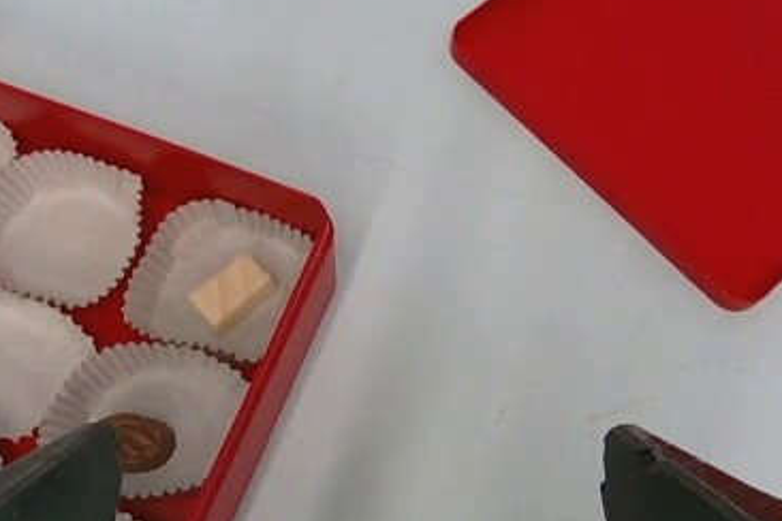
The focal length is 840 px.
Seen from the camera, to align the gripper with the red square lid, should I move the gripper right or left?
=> Right.
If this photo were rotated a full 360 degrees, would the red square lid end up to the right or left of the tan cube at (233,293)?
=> Right.
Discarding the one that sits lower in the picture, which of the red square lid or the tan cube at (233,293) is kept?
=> The red square lid.
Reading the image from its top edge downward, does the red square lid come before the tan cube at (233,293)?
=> Yes.
